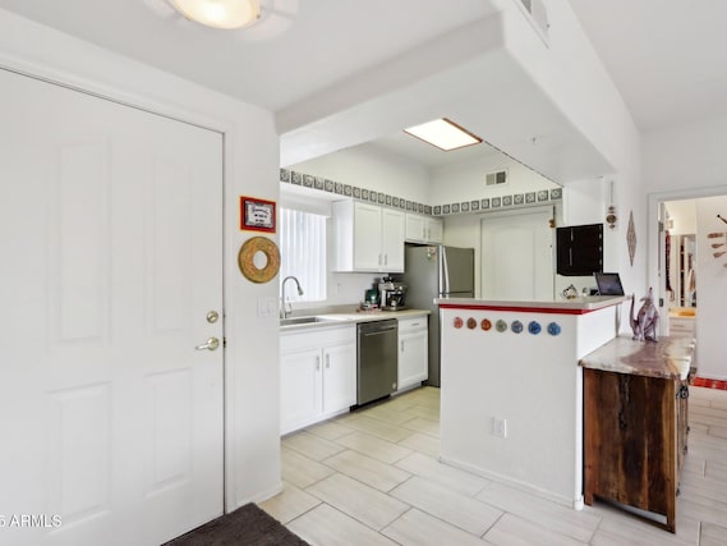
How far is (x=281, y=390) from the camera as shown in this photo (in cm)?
321

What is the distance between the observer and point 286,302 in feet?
13.0

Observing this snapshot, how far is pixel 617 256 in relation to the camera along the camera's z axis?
3398mm

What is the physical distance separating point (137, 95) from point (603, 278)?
127 inches

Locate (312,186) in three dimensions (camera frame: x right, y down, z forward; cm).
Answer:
(-48, -82, 381)

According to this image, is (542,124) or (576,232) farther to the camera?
(576,232)

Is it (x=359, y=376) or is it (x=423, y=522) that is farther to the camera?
(x=359, y=376)

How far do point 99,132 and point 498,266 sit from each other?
441 centimetres

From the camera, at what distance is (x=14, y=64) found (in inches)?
60.9

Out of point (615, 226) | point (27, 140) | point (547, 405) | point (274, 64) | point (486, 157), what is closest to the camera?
point (27, 140)

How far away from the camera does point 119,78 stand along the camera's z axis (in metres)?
1.80

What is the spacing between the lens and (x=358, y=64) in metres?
1.88

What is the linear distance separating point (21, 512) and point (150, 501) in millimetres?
474

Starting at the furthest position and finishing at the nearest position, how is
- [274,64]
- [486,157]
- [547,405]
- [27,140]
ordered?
[486,157] → [547,405] → [274,64] → [27,140]

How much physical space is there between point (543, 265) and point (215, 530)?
4.15m

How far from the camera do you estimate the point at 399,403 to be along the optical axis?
159 inches

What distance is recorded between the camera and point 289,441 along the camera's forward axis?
3.15 meters

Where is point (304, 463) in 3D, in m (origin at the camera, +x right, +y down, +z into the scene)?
(-0.40, 1.30, 2.76)

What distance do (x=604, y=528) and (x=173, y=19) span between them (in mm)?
2987

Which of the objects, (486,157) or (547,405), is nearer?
(547,405)

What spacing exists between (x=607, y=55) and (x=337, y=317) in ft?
9.95

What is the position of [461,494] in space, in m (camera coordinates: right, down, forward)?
(0.57, 1.29, 2.31)

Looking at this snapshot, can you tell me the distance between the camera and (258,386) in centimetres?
230
